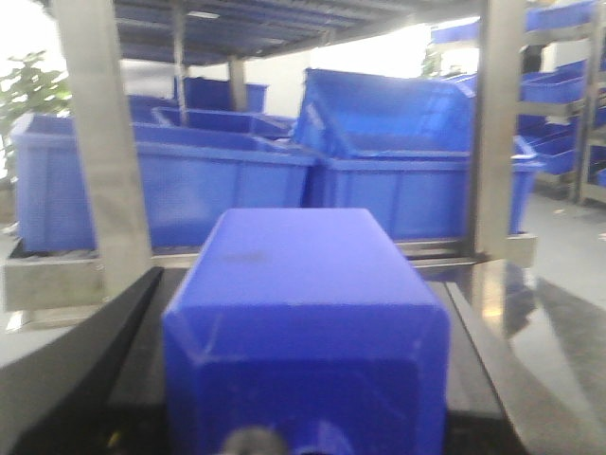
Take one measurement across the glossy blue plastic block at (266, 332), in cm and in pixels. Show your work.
Physical span ≈ 4.3 cm
Edge pixels: (164, 332), (448, 332)
Apparent span = 448 - 164 = 284 px
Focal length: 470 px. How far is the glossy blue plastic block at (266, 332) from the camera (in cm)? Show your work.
Depth = focal length · physical span / apparent span = 470 · 4.3 / 284 = 7.1 cm
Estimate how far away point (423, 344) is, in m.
0.070
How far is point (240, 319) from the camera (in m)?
0.072
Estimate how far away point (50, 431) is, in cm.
6.1
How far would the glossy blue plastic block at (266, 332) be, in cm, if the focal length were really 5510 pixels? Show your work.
Depth = focal length · physical span / apparent span = 5510 · 4.3 / 284 = 83.4 cm
